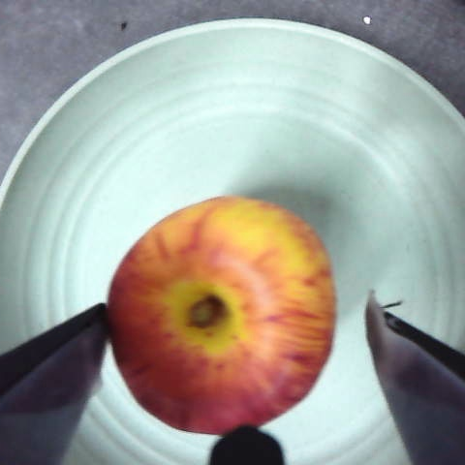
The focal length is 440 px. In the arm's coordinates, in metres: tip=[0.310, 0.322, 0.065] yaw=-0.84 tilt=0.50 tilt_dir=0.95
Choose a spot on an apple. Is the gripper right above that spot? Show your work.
Apple: pixel (223, 295)
Going straight down, the gripper lands at: (239, 315)
Offset right in the image ≈ -0.002 m
Offset up in the image ≈ 0.007 m
Image right, in the arm's axes = (cos(yaw), sin(yaw)) = (cos(-0.84), sin(-0.84)) = (0.667, -0.745)
Image up, in the arm's axes = (-sin(yaw), cos(yaw)) = (0.745, 0.667)
Move = offset right * image right + offset up * image up = -0.002 * (0.667, -0.745) + 0.007 * (0.745, 0.667) = (0.004, 0.006) m
Goal = tip + move = (0.310, 0.322) + (0.004, 0.006) = (0.314, 0.328) m
Length of the move = sqrt(0.004^2 + 0.006^2) = 0.007 m
Lined up (within 0.02 m)? 0.007 < 0.02, so yes
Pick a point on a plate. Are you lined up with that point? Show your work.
Plate: pixel (294, 115)
Going straight down, the gripper lands at: (239, 315)
Offset right in the image ≈ 0.017 m
Offset up in the image ≈ 0.079 m
Image right, in the arm's axes = (cos(yaw), sin(yaw)) = (cos(-0.84), sin(-0.84)) = (0.667, -0.745)
Image up, in the arm's axes = (-sin(yaw), cos(yaw)) = (0.745, 0.667)
Move = offset right * image right + offset up * image up = 0.017 * (0.667, -0.745) + 0.079 * (0.745, 0.667) = (0.070, 0.040) m
Goal = tip + move = (0.310, 0.322) + (0.070, 0.040) = (0.380, 0.362) m
Length of the move = sqrt(0.070^2 + 0.040^2) = 0.081 m
Lined up (within 0.02 m)? 0.081 >= 0.02, so no
